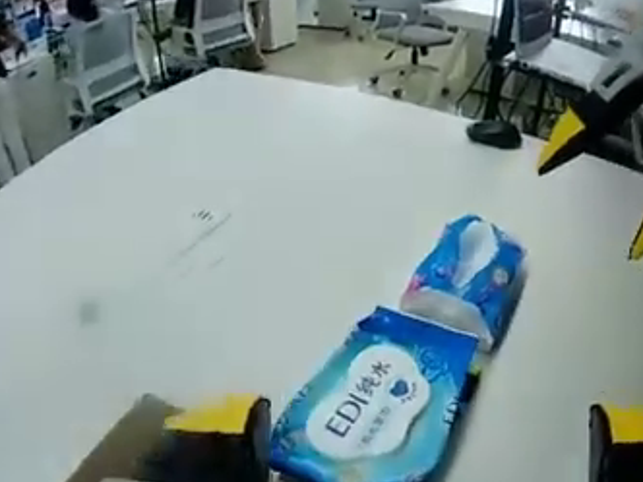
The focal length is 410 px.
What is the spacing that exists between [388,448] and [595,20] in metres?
1.801

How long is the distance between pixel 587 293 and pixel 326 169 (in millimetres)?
412

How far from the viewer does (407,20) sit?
2.587 metres

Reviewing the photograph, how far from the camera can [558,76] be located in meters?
0.661

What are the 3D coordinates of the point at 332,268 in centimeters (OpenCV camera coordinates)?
(1.2, 3.1, 46.6)

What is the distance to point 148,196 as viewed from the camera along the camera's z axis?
0.615 metres

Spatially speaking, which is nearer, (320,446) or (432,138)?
(320,446)

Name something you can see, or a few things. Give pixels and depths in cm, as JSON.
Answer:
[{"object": "blue wet-wipe pack", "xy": [374, 409], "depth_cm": 28.8}, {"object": "smaller blue tissue pack", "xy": [471, 277], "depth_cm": 35.6}]

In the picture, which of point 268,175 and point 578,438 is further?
point 268,175

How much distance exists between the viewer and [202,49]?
2.543 m

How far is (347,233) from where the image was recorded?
0.507m

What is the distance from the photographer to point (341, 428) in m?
0.282

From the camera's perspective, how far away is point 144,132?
804mm

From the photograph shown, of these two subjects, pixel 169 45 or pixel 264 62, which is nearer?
pixel 169 45

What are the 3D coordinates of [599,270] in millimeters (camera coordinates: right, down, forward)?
(330, 40, 409)

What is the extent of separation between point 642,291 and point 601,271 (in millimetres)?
59

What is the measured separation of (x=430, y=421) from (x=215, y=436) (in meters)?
0.224

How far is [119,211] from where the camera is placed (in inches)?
23.39
